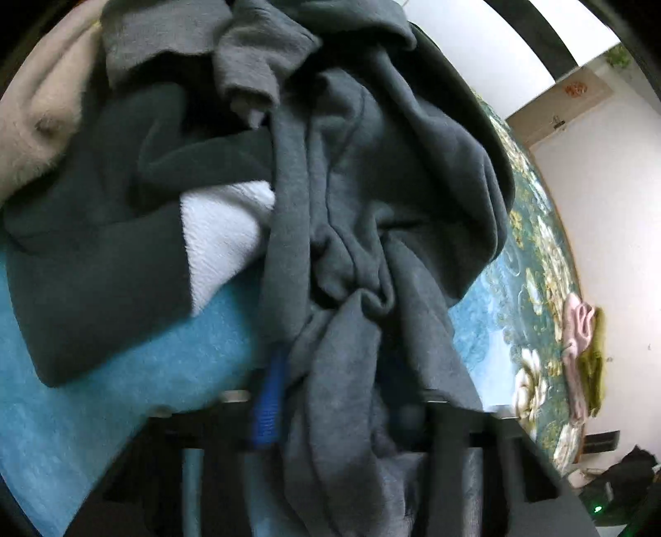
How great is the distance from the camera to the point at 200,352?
0.129 metres

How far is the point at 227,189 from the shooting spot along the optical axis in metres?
0.110

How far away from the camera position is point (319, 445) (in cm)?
7.3

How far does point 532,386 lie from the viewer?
0.277m

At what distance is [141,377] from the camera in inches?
4.28

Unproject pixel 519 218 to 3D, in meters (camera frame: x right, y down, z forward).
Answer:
(0.398, -0.134, 0.411)

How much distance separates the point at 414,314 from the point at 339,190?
73mm

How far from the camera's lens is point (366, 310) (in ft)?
0.373

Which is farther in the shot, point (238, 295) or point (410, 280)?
point (238, 295)

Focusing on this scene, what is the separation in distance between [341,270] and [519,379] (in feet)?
1.078

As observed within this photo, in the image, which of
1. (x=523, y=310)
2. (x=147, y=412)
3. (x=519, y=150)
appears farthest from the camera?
(x=519, y=150)

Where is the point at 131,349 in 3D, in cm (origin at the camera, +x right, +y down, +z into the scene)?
(-11.5, 3.9, 11.0)

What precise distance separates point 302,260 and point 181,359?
93 millimetres

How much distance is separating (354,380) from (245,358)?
77 millimetres

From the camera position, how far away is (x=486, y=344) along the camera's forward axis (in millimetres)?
244

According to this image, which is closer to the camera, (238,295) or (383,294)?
(383,294)

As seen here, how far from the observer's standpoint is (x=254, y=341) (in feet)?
0.473

